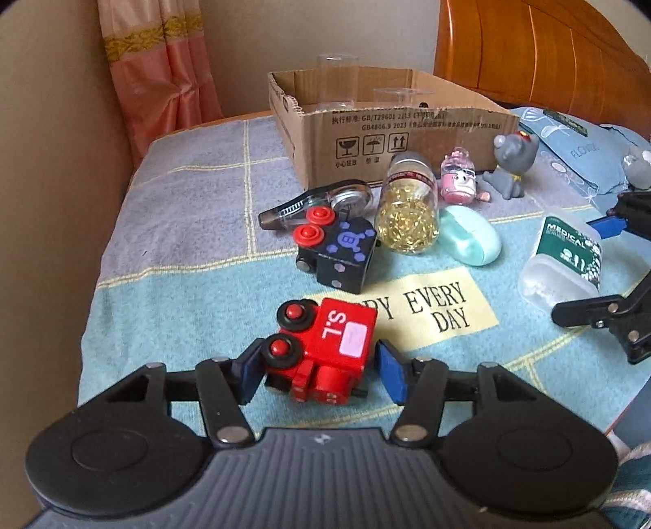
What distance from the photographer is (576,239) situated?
0.543 feet

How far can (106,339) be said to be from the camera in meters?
0.165

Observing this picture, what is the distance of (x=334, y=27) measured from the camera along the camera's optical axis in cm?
71.4

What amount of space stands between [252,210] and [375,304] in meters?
0.134

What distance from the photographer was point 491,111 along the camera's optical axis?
0.785 feet

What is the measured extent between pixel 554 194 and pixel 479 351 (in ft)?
0.902

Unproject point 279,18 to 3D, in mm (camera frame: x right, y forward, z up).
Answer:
(-127, 665, 765)

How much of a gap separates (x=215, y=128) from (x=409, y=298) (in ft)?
1.204

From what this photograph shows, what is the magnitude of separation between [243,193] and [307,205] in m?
0.089

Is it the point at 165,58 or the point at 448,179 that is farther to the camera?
the point at 165,58

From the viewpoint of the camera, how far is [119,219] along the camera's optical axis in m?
0.243

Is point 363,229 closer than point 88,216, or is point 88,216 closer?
point 363,229

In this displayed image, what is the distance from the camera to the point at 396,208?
0.668 feet

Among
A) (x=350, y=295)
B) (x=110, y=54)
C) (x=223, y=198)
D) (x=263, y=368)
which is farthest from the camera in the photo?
(x=110, y=54)

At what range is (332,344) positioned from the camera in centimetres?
13.5

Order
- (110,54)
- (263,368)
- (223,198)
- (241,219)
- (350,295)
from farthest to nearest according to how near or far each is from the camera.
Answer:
(110,54)
(223,198)
(241,219)
(350,295)
(263,368)

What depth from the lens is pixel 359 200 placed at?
0.216m

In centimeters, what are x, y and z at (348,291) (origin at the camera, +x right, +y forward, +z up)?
(1.7, 19.3, -1.2)

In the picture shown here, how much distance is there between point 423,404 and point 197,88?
30.14 inches

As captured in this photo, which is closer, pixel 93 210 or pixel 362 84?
pixel 362 84

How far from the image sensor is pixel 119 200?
0.577m

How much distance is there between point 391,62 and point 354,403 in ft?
3.445

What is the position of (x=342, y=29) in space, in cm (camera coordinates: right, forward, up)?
(6.4, 72.0, 76.1)
